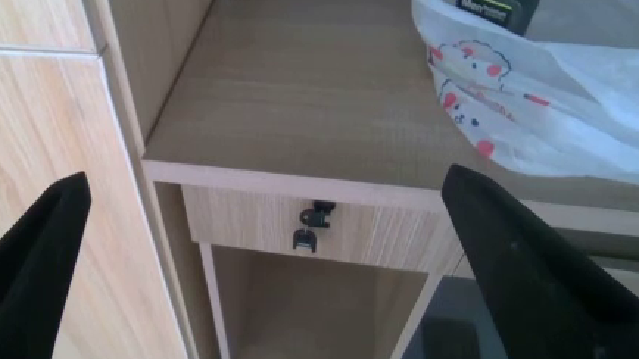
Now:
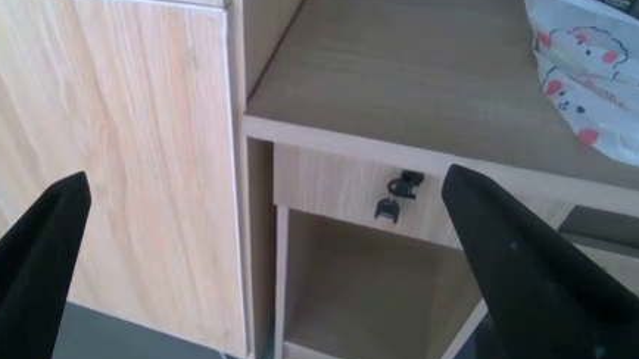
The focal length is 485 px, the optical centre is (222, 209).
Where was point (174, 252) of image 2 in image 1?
[102, 297]
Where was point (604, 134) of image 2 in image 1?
[498, 146]
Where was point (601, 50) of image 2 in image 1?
[485, 63]
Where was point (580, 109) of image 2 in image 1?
[475, 122]
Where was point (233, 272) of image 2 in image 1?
[166, 311]
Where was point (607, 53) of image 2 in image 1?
[491, 66]
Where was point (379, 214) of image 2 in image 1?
[296, 244]
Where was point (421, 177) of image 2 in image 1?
[332, 205]
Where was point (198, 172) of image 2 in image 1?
[108, 219]
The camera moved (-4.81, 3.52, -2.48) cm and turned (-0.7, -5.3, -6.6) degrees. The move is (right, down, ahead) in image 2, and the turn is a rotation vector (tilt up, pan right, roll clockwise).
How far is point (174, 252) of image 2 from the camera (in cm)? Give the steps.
Match in image 1: (102, 297)
Lens distortion: small
Corrected for the turn = (102, 297) rotated by (0.7, 5.3, 6.6) degrees = (140, 278)
Disparity in x = 140 - 174 = -34 px
Pixels from centre = 140 - 222 = -82 px
Depth = (focal length * move right - pixels from centre * move ahead) / disparity = (485 * (-4.81) - (-82) * (-2.48)) / (-34) = (-2332.85 - 203.36) / (-34) = -2536.21 / (-34) = 74.6 cm
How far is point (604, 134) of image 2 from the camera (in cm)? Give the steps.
Match in image 1: (498, 146)
Lens distortion: small
Corrected for the turn = (498, 146) rotated by (0.7, 5.3, 6.6) degrees = (567, 173)
Disparity in y = 173 - 134 = 39 px
Pixels from centre = 173 - 209 = -36 px
Depth = (focal length * move down - pixels from centre * move ahead) / disparity = (485 * 3.52 - (-36) * (-2.48)) / 39 = (1707.2 - 89.28) / 39 = 1617.92 / 39 = 41.5 cm
